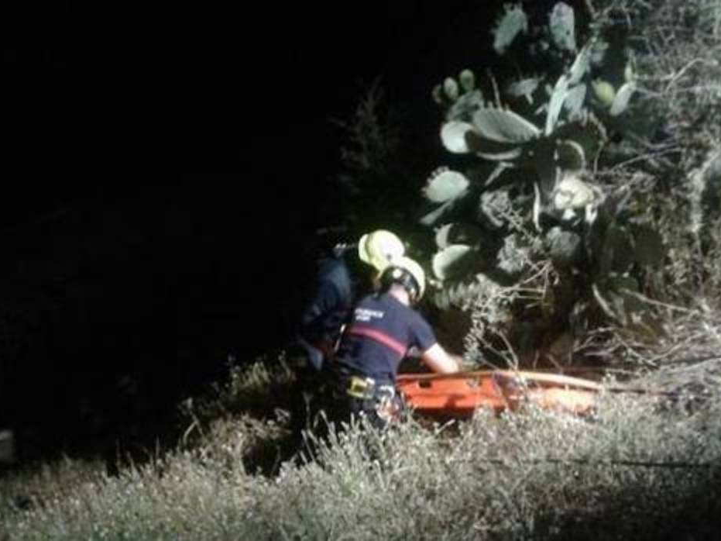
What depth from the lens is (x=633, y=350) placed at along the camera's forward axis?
7.61 meters

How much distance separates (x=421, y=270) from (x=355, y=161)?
1.38m

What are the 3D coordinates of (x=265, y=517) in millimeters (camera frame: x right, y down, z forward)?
(-421, 1090, 6465)

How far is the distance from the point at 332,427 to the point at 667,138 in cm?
248

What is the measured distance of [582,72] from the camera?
852cm

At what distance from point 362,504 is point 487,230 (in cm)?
280

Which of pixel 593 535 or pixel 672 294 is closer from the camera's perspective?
pixel 593 535

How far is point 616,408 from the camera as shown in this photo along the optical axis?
671 centimetres

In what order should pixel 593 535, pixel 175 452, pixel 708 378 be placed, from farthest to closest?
pixel 175 452
pixel 708 378
pixel 593 535

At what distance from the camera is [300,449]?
26.4 feet

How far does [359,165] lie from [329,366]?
82.2 inches

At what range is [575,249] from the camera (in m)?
8.19

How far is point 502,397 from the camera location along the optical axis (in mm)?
7315

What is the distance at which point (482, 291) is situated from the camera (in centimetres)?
840

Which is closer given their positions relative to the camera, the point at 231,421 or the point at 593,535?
the point at 593,535

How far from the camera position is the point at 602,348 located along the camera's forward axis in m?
7.93

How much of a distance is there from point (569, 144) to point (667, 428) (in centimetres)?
232

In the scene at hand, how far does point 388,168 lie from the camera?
963 centimetres

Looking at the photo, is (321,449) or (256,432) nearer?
(321,449)

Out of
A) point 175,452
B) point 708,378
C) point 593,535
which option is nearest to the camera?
point 593,535

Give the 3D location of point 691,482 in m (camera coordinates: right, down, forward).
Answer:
(1.29, 0.83, 5.72)

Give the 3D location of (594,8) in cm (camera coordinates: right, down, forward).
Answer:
(141, -158, 883)

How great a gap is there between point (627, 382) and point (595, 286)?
0.81 m
